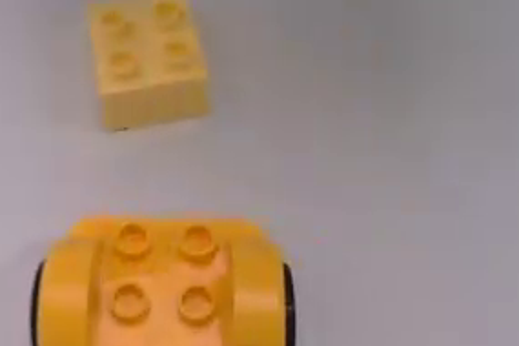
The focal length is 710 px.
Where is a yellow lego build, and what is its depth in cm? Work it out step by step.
Position in the image: (148, 53)
Endpoints: (96, 67), (200, 52)
Size in the image = √((200 - 96)² + (67 - 52)²) = 105 px
Physical size ≈ 3.1 cm
Depth = focal length × physical size / size in the image = 710 × 3.1 / 105 = 21.0 cm
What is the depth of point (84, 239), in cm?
17.3
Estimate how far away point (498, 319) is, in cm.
18.5
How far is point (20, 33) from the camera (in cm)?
24.2
